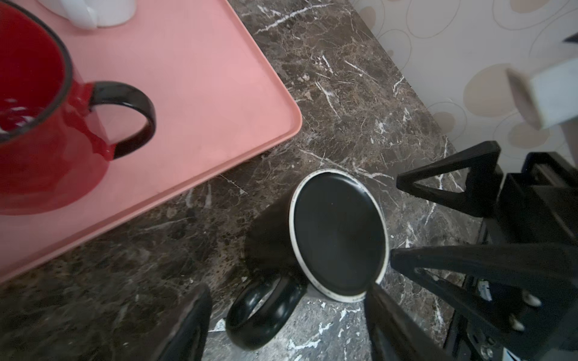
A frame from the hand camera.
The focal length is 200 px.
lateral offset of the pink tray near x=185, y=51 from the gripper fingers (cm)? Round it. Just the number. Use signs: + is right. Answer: -12
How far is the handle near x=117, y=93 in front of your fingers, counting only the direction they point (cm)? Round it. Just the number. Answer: 6
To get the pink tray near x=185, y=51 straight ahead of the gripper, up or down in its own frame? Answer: up
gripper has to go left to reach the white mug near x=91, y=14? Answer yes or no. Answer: yes
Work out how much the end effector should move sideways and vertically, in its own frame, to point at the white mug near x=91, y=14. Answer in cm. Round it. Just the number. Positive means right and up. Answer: (-17, 13)
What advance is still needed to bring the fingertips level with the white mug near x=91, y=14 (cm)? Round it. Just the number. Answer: 16
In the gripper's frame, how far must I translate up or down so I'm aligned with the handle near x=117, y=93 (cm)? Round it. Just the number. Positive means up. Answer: 8
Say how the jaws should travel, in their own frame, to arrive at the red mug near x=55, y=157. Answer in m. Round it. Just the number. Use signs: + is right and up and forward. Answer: (-0.12, 0.05, 0.04)
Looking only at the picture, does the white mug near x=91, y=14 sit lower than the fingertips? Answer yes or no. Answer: no
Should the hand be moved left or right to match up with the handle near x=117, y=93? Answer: left
